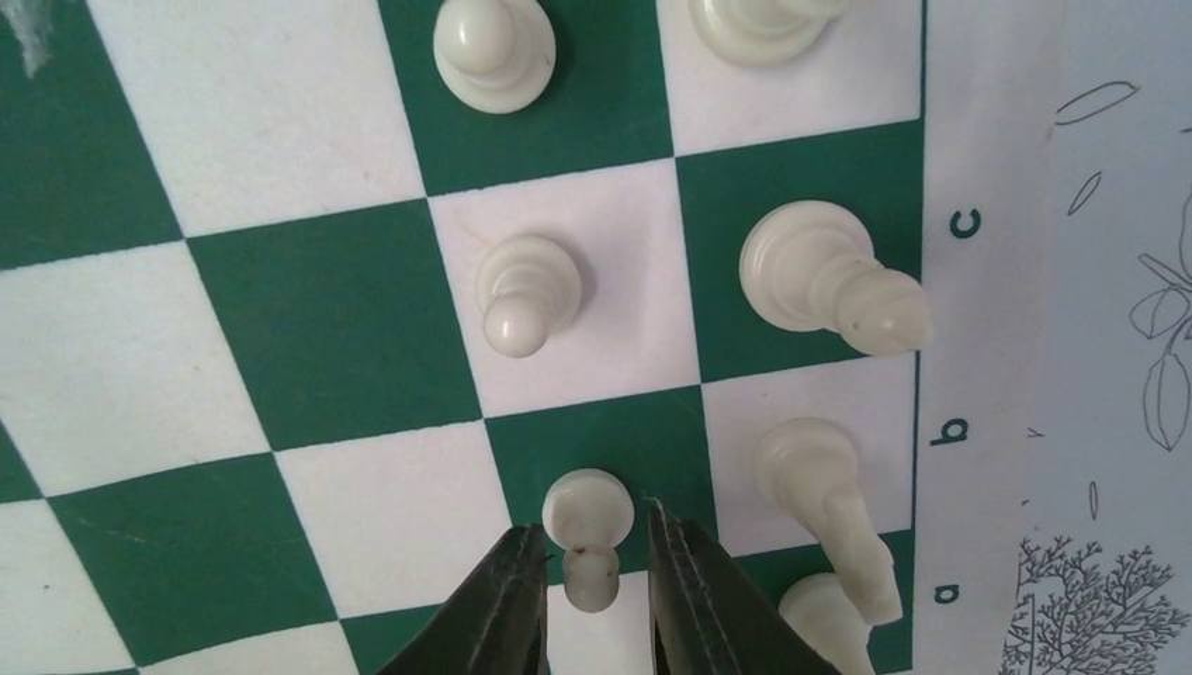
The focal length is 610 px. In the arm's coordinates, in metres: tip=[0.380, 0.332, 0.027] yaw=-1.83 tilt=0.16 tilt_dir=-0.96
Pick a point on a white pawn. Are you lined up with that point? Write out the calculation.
White pawn: at (588, 509)
Where the gripper would land: (610, 557)
Offset right in the image ~ -0.003 m
Offset up in the image ~ 0.003 m
Image right, in the arm's axes = (cos(yaw), sin(yaw)) = (cos(-1.83), sin(-1.83)) = (-0.256, -0.967)
Image up, in the arm's axes = (-sin(yaw), cos(yaw)) = (0.967, -0.256)
Move = offset right * image right + offset up * image up = -0.003 * (-0.256, -0.967) + 0.003 * (0.967, -0.256) = (0.004, 0.002) m
Goal = tip + move = (0.380, 0.332) + (0.004, 0.002) = (0.384, 0.334) m
Distance to move = sqrt(0.004**2 + 0.002**2) = 0.004 m
Lined up (within 0.02 m)? 0.004 < 0.02, so yes
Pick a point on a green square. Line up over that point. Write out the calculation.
Green square: at (339, 324)
Where the gripper would land: (610, 557)
Offset right in the image ~ -0.042 m
Offset up in the image ~ 0.037 m
Image right, in the arm's axes = (cos(yaw), sin(yaw)) = (cos(-1.83), sin(-1.83)) = (-0.256, -0.967)
Image up, in the arm's axes = (-sin(yaw), cos(yaw)) = (0.967, -0.256)
Move = offset right * image right + offset up * image up = -0.042 * (-0.256, -0.967) + 0.037 * (0.967, -0.256) = (0.047, 0.031) m
Goal = tip + move = (0.380, 0.332) + (0.047, 0.031) = (0.427, 0.363) m
Distance to move = sqrt(0.047**2 + 0.031**2) = 0.056 m
Already lined up (within 0.02 m)? 0.056 >= 0.02, so no
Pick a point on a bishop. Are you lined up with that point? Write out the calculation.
Bishop: at (831, 274)
Where the gripper would land: (610, 557)
Offset right in the image ~ 0.027 m
Offset up in the image ~ 0.046 m
Image right, in the arm's axes = (cos(yaw), sin(yaw)) = (cos(-1.83), sin(-1.83)) = (-0.256, -0.967)
Image up, in the arm's axes = (-sin(yaw), cos(yaw)) = (0.967, -0.256)
Move = offset right * image right + offset up * image up = 0.027 * (-0.256, -0.967) + 0.046 * (0.967, -0.256) = (0.038, -0.038) m
Goal = tip + move = (0.380, 0.332) + (0.038, -0.038) = (0.418, 0.294) m
Distance to move = sqrt(0.038**2 + (-0.038)**2) = 0.054 m
Lined up (within 0.02 m)? 0.054 >= 0.02, so no
